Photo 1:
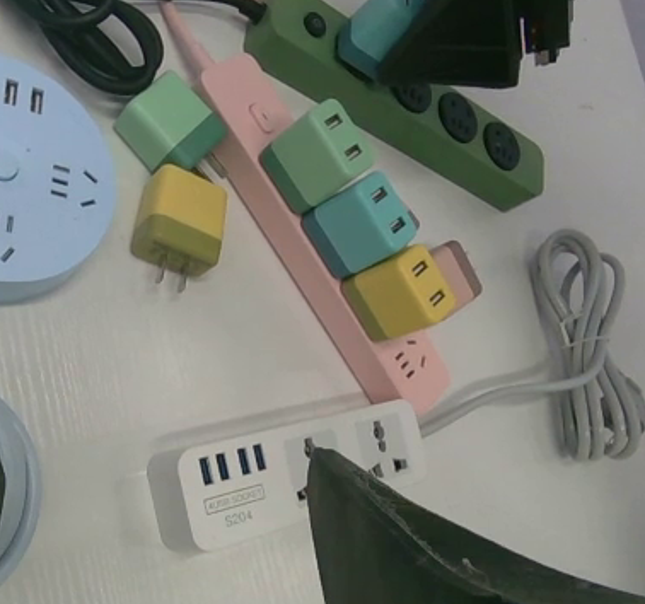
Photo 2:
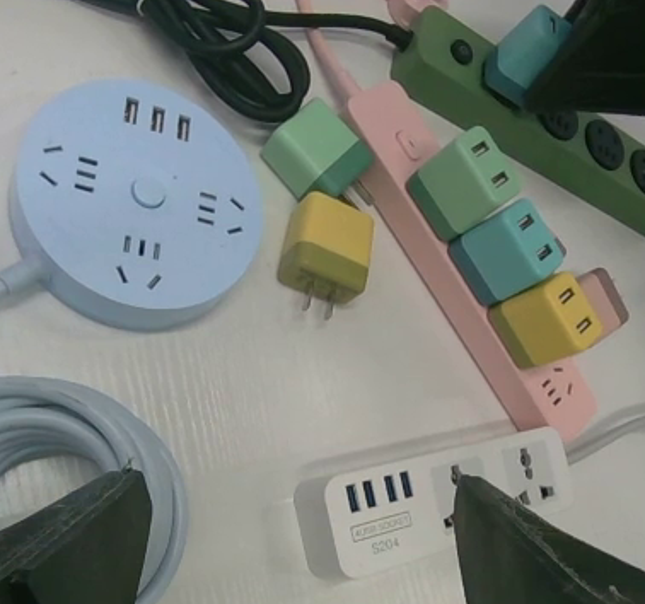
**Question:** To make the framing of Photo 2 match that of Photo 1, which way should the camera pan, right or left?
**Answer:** right

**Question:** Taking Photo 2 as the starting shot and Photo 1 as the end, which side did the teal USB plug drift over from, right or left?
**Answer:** right

